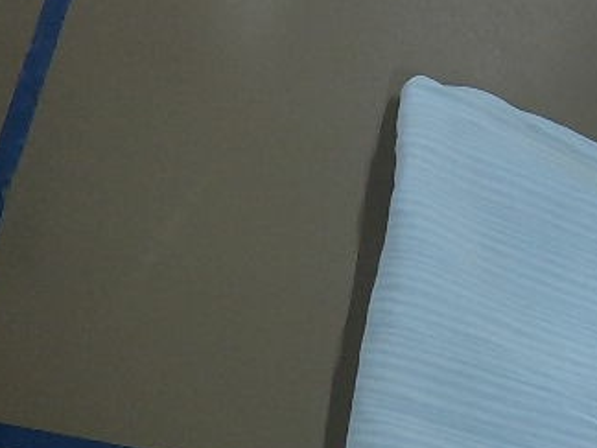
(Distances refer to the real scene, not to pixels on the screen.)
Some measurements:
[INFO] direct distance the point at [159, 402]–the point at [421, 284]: 126 mm
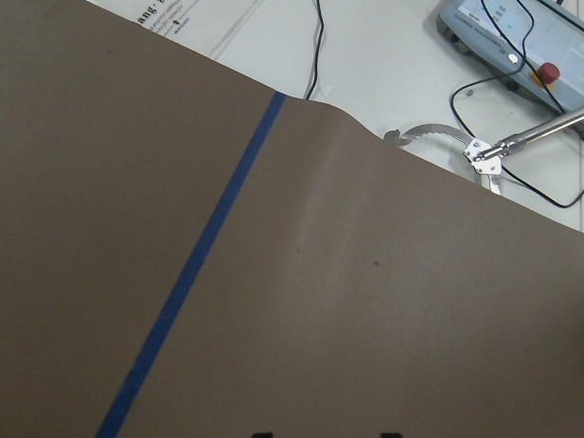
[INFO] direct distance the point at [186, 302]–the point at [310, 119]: 183 mm
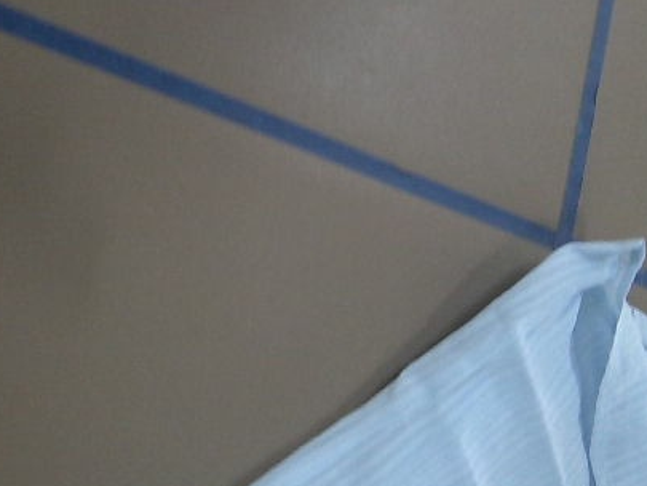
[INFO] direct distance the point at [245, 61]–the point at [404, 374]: 141 mm
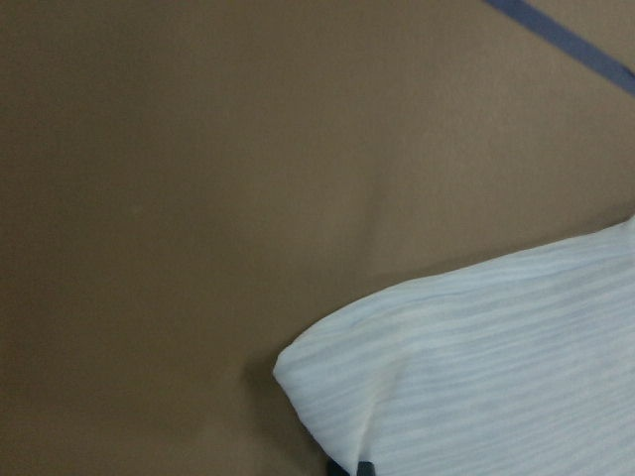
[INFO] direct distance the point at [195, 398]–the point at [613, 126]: 196 mm
